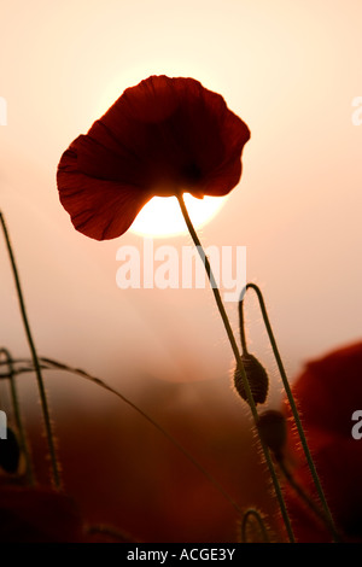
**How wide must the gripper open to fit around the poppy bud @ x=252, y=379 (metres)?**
Something like 0.013 metres.

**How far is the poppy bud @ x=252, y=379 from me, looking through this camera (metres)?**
Its depth is about 0.442 metres.

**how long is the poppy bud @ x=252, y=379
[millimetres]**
20 millimetres end to end.

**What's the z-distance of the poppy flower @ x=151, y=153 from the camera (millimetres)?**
Approximately 446 millimetres.

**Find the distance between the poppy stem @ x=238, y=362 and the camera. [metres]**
Estimated at 0.409 metres.

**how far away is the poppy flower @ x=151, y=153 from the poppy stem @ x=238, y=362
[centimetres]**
~9.3 centimetres

